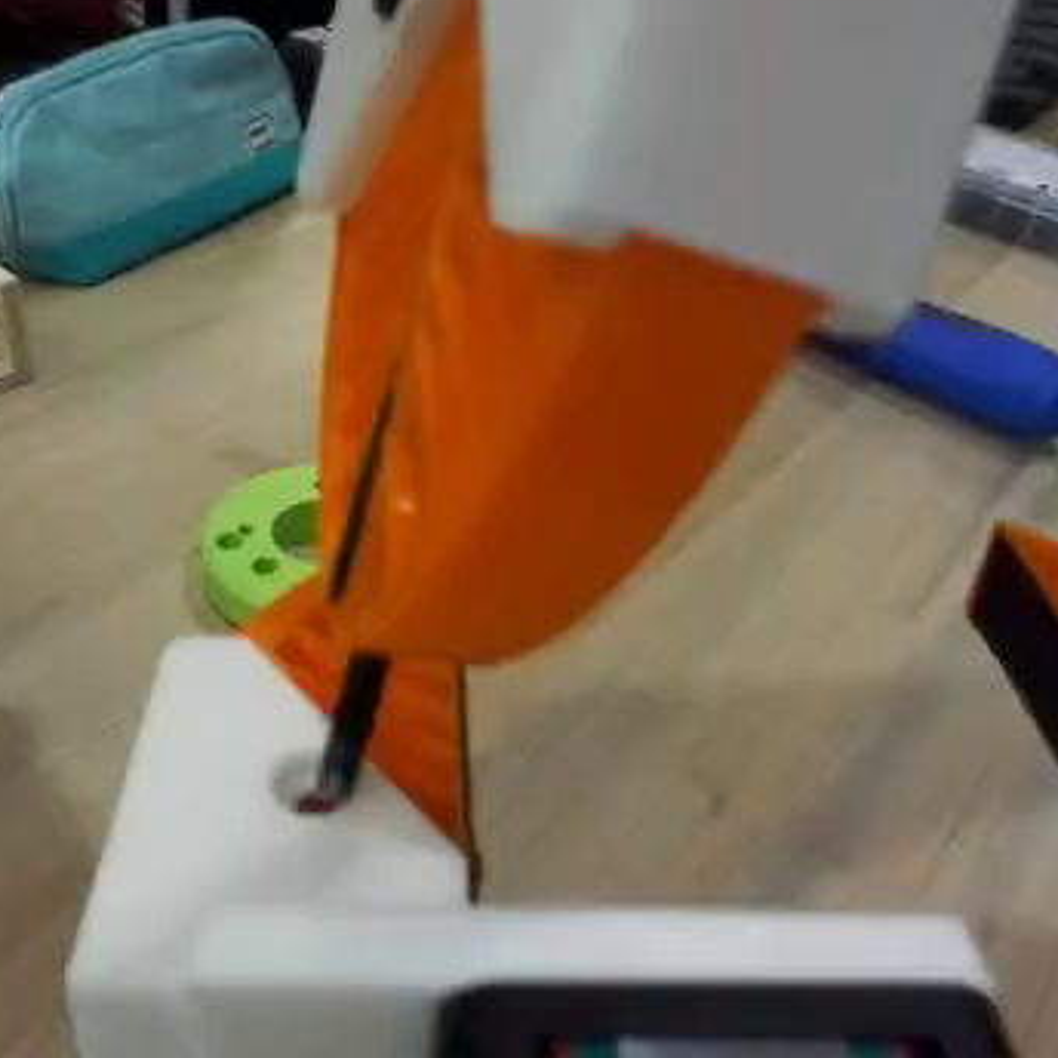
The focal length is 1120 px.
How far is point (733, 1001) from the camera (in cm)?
9.1
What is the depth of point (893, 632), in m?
0.43
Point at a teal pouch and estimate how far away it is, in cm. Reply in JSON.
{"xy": [133, 146], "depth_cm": 59.5}
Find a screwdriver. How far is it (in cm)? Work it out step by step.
Location: (951, 361)
Opposite edges: (956, 416), (995, 329)
Span in the image = sqrt((995 - 956)**2 + (416 - 329)**2) = 95 px
Physical span ~ 4.6 cm
Depth = focal length * physical span / span in the image = 1120 * 4.6 / 95 = 54.2 cm
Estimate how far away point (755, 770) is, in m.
0.37
